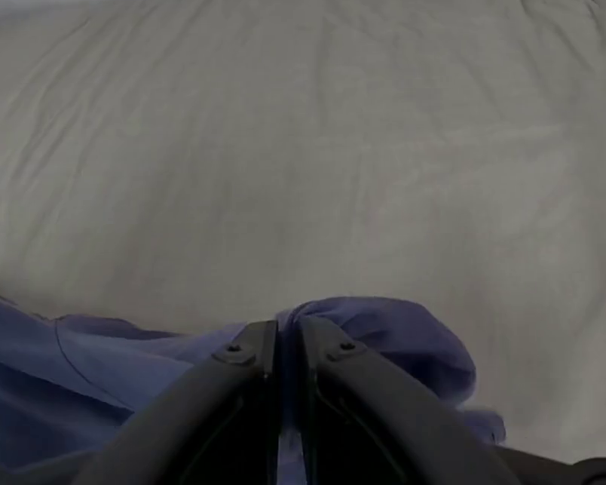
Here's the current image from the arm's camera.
Could you estimate how far the spot at pixel column 537, row 227 is from the camera? Reply in plain English.
Answer:
35.2 centimeters, roughly.
Which one is less deep in the scene, the spot at pixel column 71, row 117 or the spot at pixel column 249, row 235? Reply in plain English.
Answer:
The spot at pixel column 249, row 235, I think.
How far is the spot at pixel column 337, row 16 from where the picture was taken? Reply in plain English.
Answer:
Its depth is about 65.3 centimeters.
Depth estimate for the spot at pixel column 295, row 187, please. Reply in plain English.
Answer:
Depth: 43.4 centimeters.
Depth to the spot at pixel column 573, row 18, please. Reply in plain English.
Answer:
Roughly 52.8 centimeters from the viewpoint.
From this vantage point, how far off is the spot at pixel column 301, row 174? Reply in plain English.
Answer:
That's 44.3 centimeters.
Measure how far the spot at pixel column 295, row 187 and the spot at pixel column 301, row 174 are from each other. Reply in plain English.
Answer:
It's about 1.8 centimeters.
